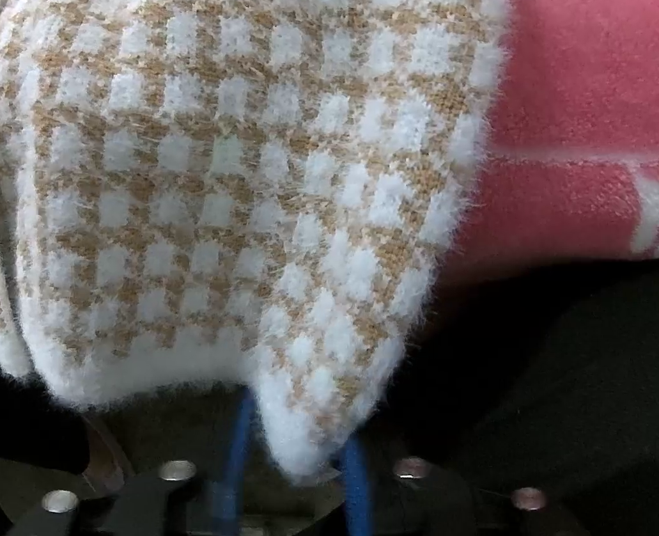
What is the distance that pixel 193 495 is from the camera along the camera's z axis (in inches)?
2.71

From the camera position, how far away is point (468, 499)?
0.221 ft

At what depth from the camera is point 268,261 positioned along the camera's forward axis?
9.2 cm

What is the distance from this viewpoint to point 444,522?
0.061 metres

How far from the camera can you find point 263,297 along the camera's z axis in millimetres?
95
